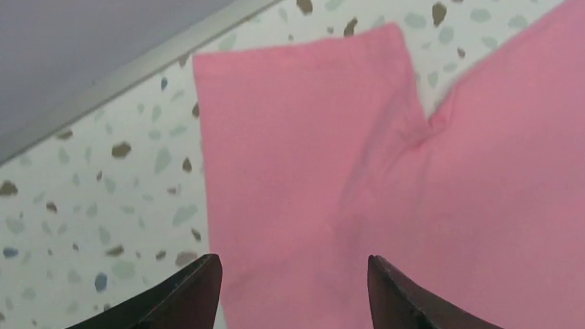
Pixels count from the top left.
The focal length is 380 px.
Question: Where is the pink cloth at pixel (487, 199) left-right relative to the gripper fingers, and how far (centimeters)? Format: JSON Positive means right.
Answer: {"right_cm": 14.6}

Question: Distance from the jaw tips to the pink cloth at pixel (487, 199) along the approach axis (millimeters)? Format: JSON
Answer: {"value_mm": 114}

